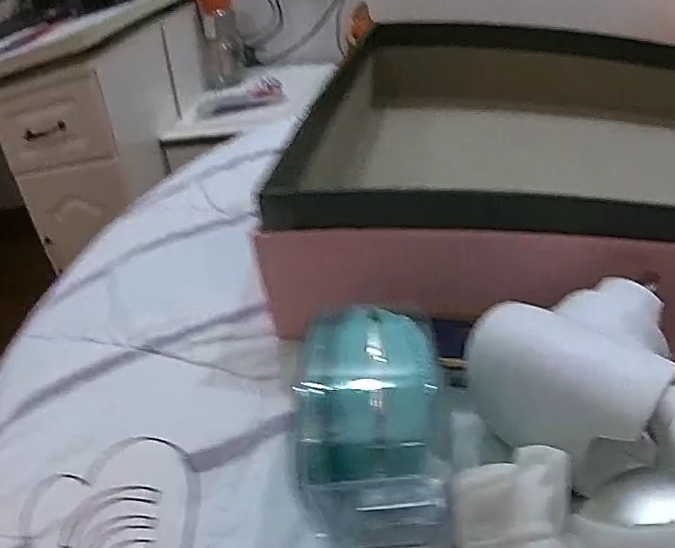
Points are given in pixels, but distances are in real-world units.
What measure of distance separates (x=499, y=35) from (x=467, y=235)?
0.232m

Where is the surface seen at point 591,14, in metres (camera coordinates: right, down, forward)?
(0.527, -0.621, 1.133)

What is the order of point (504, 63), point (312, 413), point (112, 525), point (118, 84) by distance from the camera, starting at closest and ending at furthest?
point (312, 413)
point (112, 525)
point (504, 63)
point (118, 84)

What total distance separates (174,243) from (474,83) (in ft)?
0.716

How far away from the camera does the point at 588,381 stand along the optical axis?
12.0cm

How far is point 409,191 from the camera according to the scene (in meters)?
0.168

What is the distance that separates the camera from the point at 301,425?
124 mm

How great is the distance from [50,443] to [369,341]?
0.422ft

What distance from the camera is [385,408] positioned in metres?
0.124

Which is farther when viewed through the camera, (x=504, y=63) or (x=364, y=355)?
(x=504, y=63)

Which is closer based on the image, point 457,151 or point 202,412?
point 202,412

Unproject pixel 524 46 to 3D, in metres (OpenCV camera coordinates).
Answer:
(0.111, -0.153, 0.343)

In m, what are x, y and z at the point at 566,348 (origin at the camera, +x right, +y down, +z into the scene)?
(0.054, 0.017, 0.129)

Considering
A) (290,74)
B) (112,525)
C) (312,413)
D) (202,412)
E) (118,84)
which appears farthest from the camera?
(290,74)

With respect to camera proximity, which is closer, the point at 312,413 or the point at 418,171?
the point at 312,413

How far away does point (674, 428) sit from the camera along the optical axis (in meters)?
0.136

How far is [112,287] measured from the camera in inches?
9.84

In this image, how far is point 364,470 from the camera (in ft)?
0.391

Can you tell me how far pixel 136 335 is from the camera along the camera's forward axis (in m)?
0.221

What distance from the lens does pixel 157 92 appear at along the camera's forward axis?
113.5 cm

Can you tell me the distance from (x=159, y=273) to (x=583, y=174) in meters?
0.214

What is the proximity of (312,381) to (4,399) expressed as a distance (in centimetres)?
15.8

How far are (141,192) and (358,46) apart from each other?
0.912m
